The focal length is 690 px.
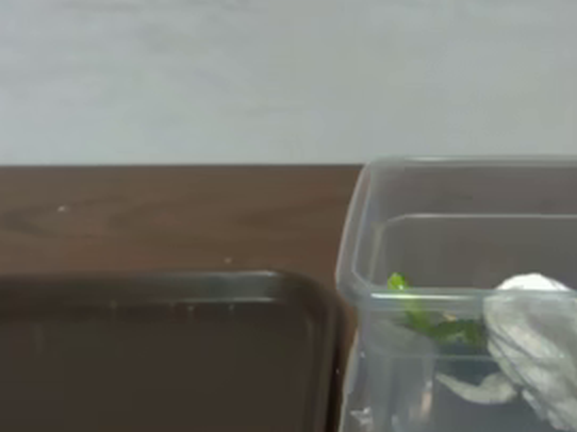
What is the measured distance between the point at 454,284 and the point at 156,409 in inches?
6.65

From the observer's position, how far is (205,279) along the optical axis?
44.4 centimetres

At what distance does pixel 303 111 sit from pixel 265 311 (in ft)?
0.78

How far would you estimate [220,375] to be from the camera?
37.7 centimetres

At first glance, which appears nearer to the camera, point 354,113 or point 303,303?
point 303,303

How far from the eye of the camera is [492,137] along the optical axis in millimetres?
585

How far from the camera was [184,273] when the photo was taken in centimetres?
45.1

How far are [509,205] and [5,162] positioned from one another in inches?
19.73

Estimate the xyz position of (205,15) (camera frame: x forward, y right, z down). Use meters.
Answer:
(0.588, -0.063, -0.161)

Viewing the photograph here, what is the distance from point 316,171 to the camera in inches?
24.08

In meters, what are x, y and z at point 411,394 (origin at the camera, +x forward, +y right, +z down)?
(0.279, 0.052, 0.074)

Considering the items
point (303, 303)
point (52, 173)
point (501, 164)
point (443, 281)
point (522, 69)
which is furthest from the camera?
point (52, 173)

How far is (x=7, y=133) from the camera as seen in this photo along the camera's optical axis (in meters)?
0.67

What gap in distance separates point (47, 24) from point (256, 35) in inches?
6.83

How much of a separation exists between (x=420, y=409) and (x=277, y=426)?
3.29 inches

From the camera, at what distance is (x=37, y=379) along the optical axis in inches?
15.43

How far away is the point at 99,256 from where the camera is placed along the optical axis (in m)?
0.51

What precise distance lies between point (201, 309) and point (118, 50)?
280 millimetres

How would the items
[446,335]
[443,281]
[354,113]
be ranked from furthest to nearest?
1. [354,113]
2. [443,281]
3. [446,335]

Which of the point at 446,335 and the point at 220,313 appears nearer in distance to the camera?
the point at 446,335

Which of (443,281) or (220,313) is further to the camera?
(220,313)

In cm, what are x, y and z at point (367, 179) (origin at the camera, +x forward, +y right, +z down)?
(33.2, 3.9, -1.7)

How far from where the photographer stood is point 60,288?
0.47 meters
